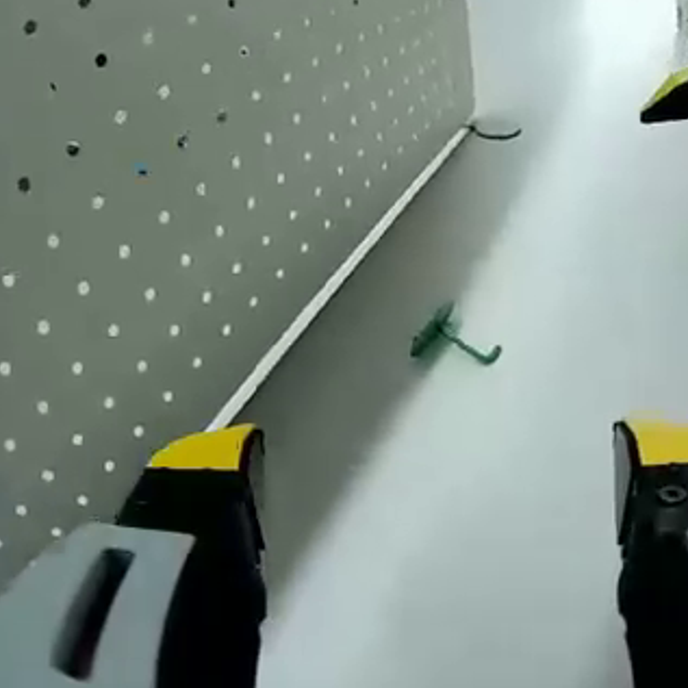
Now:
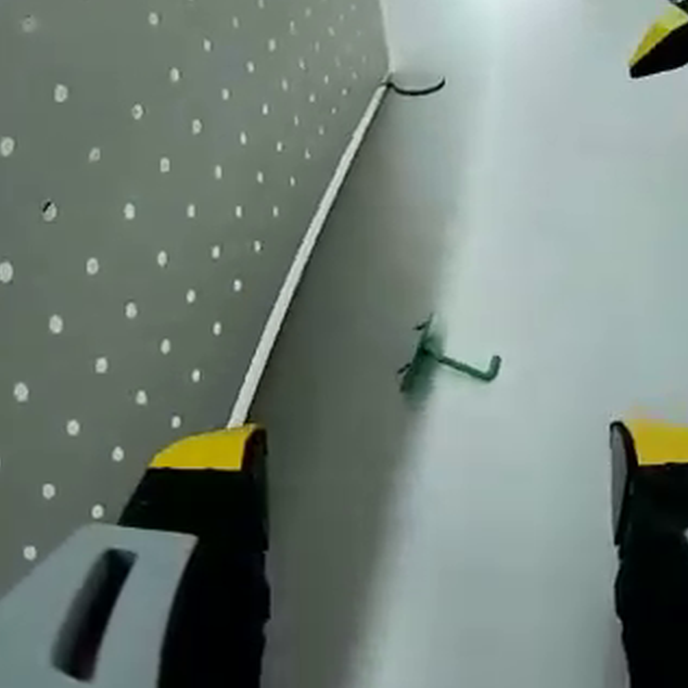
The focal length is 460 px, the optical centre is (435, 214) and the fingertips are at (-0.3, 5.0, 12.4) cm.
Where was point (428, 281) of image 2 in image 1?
[459, 276]
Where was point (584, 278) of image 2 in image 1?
[597, 297]
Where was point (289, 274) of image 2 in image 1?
[329, 281]
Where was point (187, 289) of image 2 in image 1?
[216, 281]
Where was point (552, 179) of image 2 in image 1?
[591, 215]
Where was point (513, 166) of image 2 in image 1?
[559, 203]
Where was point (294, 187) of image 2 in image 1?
[349, 208]
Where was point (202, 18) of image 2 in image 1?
[286, 55]
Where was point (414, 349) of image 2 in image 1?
[429, 323]
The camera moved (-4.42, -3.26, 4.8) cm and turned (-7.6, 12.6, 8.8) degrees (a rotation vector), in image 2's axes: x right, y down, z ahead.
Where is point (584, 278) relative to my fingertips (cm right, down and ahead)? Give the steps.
Same point in image 1: (597, 297)
Lens distortion: small
Without the rotation = (597, 297) rotated by (7.6, -12.6, -8.8) degrees = (494, 216)
Parallax in x = 494 - 584 = -90 px
Pixels from centre = 494 - 435 = 59 px
Depth = (focal length × move right - pixels from centre × move ahead) / parallax = (460 × (-4.42) - 59 × 4.8) / (-90) = (-2033.2 - 283.2) / (-90) = -2316.4 / (-90) = 25.7 cm
Right of the camera ≈ 8.7 cm
Down from the camera ≈ 3.7 cm
Offset = (right, down, depth) - fingertips = (8.7, 3.7, 25.7) - (-0.3, 5.0, 12.4) = (9.0, -1.3, 13.3) cm
Between the fingers? no
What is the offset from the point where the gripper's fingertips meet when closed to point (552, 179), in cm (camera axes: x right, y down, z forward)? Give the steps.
Same point in image 1: (591, 215)
Lens distortion: small
Without the rotation = (591, 215) rotated by (7.6, -12.6, -8.8) degrees = (480, 140)
Parallax in x = 480 - 552 = -72 px
Pixels from centre = 480 - 435 = 45 px
Depth = (focal length × move right - pixels from centre × move ahead) / parallax = (460 × (-4.42) - 45 × 4.8) / (-72) = (-2033.2 - 216) / (-72) = -2249.2 / (-72) = 31.2 cm
Right of the camera ≈ 8.1 cm
Down from the camera ≈ -2.5 cm
Offset = (right, down, depth) - fingertips = (8.1, -2.5, 31.2) - (-0.3, 5.0, 12.4) = (8.4, -7.5, 18.8) cm
Between the fingers? no
